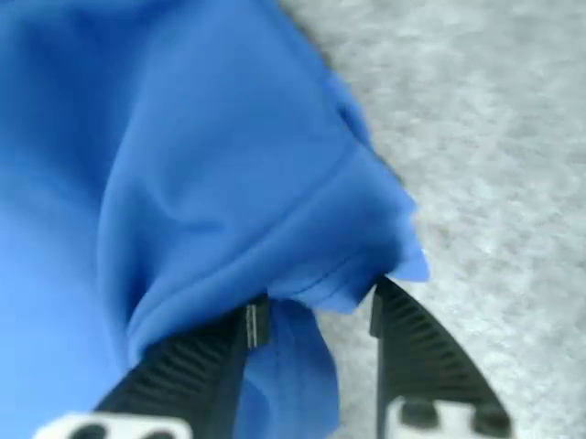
Judge whether the spot at 163,370 lies more than 16 centimeters away from the camera. Write 1 for yes and 0 for no. 0
How much distance separates the camera from the spot at 191,350? It's about 9.9 centimeters away.
distance camera the spot at 409,369 Estimated at 9.0 centimeters.
